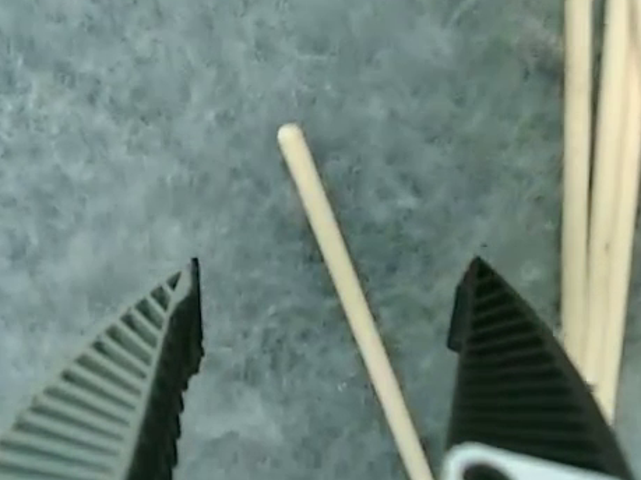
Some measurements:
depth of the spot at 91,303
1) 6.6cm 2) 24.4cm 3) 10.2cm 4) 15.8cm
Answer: 4)
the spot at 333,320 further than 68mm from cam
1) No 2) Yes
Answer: 2)
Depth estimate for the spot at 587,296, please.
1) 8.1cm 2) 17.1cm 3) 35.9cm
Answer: 2)
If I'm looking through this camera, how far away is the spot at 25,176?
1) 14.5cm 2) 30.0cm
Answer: 1)
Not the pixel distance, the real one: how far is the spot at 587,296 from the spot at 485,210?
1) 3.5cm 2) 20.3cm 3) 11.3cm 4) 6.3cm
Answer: 1)
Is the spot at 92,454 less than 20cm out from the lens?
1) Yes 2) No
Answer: 1)
